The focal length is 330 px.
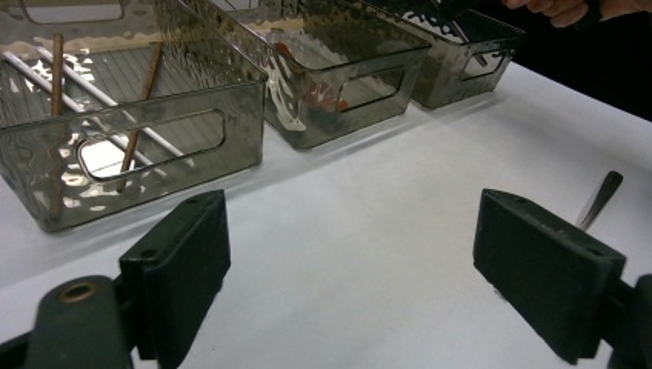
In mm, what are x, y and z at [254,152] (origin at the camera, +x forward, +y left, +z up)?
(260, 56, 25)

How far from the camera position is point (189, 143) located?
27.8cm

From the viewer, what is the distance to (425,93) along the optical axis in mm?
374

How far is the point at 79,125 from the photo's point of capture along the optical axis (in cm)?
16.9

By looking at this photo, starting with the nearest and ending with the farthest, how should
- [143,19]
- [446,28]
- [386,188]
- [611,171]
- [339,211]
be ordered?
[339,211] < [386,188] < [611,171] < [143,19] < [446,28]

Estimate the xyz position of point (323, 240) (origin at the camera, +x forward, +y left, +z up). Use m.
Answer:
(0.229, 0.002, -0.038)

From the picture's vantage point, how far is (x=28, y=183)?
0.567 ft

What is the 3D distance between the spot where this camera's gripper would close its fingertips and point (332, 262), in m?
0.113

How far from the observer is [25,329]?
0.530 ft

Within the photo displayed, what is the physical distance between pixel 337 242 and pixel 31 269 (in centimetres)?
17.7

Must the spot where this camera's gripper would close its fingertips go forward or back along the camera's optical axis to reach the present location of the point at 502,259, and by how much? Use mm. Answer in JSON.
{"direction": "back", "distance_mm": 25}

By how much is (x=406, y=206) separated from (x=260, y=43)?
6.99 inches

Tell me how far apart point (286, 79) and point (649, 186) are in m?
0.382

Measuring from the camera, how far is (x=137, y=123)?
0.187 metres

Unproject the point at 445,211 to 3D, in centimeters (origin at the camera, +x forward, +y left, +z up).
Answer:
(26.8, -9.6, -2.1)

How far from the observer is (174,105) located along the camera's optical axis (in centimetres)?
19.3

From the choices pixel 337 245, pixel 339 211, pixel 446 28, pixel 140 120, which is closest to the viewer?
pixel 140 120

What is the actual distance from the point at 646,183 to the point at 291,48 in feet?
1.432

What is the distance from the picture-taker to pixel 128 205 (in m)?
0.217

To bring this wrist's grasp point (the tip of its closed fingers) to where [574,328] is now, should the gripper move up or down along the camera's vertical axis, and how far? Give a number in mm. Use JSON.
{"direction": "down", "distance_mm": 22}

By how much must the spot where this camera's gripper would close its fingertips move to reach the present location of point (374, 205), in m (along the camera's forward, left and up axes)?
(0.147, -0.028, -0.008)

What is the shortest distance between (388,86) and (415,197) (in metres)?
0.160

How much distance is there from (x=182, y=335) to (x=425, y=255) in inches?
7.61

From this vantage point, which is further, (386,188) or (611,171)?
(611,171)

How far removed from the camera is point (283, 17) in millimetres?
487

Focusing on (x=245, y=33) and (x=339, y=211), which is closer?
(x=339, y=211)

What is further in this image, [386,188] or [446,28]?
[446,28]
